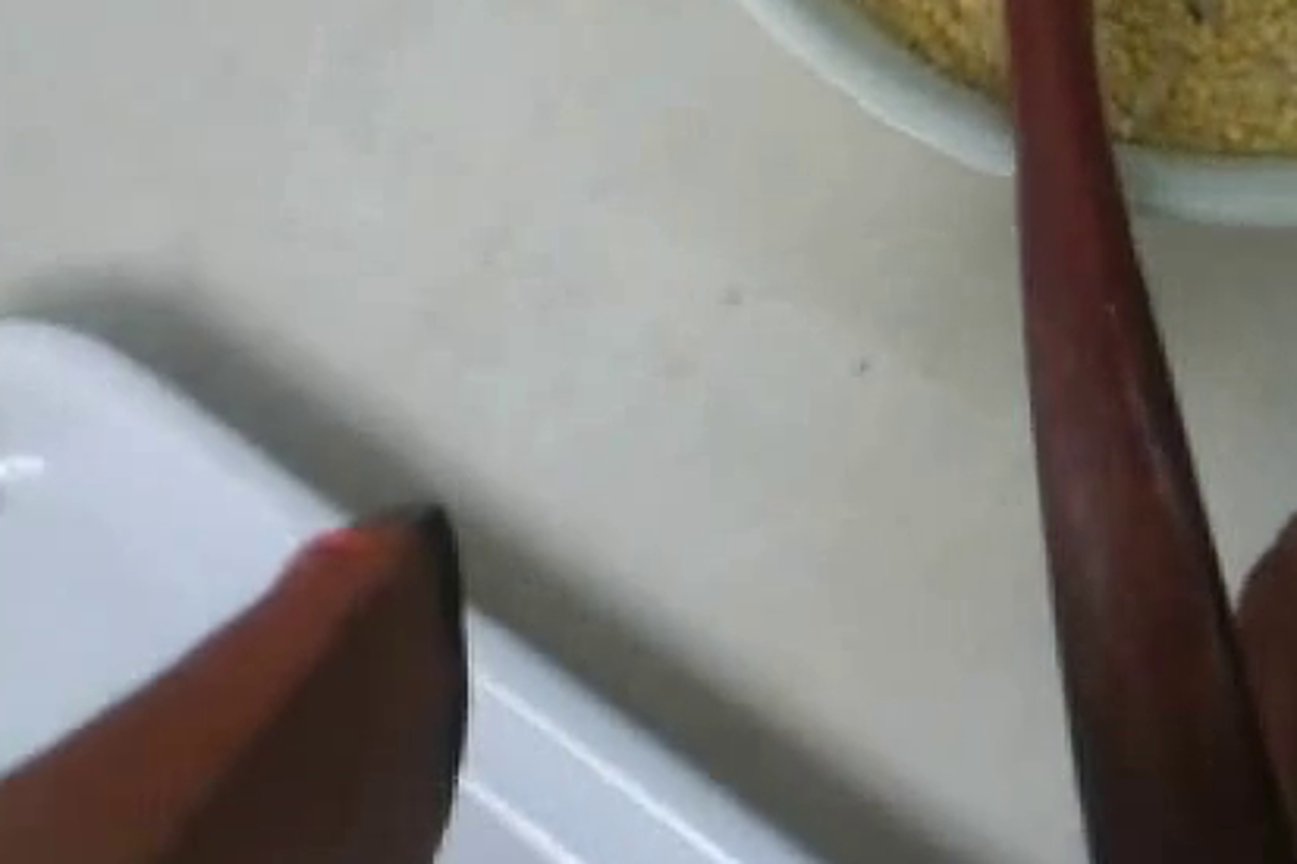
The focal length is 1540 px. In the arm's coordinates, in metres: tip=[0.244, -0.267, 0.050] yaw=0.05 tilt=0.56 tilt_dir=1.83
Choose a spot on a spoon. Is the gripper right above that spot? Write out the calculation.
Spoon: at (1097, 375)
Going straight down, the gripper lands at: (938, 581)
Error right in the image ≈ 0.018 m
Error up in the image ≈ 0.018 m
Image right, in the arm's axes = (cos(yaw), sin(yaw)) = (cos(0.05), sin(0.05)) = (0.999, 0.050)
Image up, in the arm's axes = (-sin(yaw), cos(yaw)) = (-0.050, 0.999)
Move = error right × image right + error up × image up = 0.018 × (0.999, 0.050) + 0.018 × (-0.050, 0.999) = (0.017, 0.019) m
Target = tip + move = (0.244, -0.267) + (0.017, 0.019) = (0.261, -0.248) m
Length of the move = √(0.017² + 0.019²) = 0.025 m
Lined up (within 0.02 m)? 0.025 ≥ 0.02, so no
